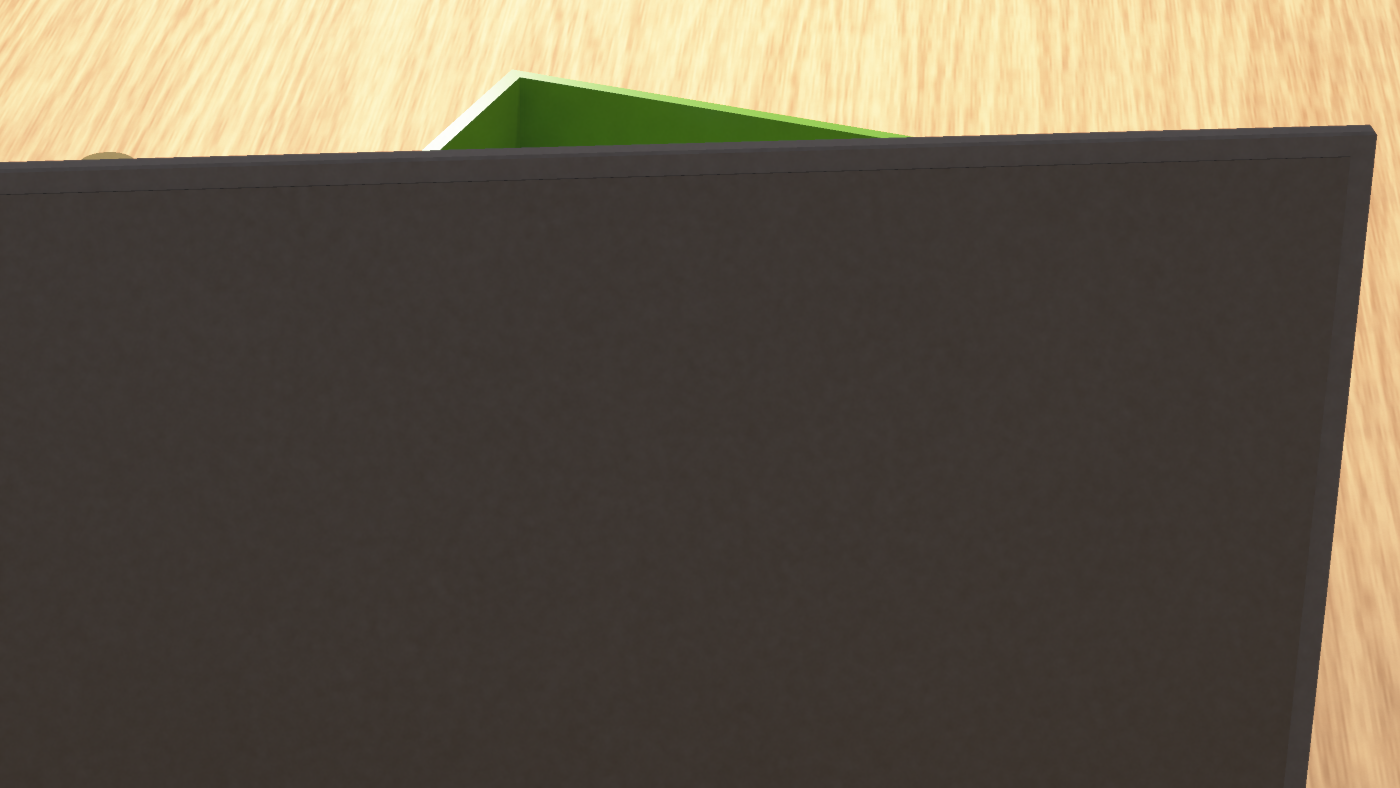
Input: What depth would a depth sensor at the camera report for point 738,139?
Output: 2.40 metres
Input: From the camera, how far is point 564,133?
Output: 2.44 metres
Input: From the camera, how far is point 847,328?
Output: 1.37 metres
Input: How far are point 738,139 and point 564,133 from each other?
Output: 0.12 metres
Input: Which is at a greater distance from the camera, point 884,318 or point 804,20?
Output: Point 804,20
